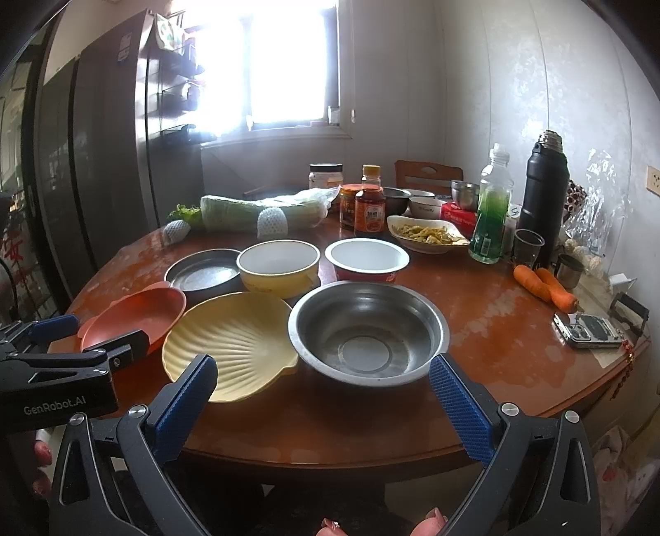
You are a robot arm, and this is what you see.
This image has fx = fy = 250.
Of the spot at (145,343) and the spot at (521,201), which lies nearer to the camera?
The spot at (145,343).
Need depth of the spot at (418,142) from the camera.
Around 135.0 cm.
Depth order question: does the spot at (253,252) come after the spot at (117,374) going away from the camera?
Yes.
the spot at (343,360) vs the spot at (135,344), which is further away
The spot at (343,360).
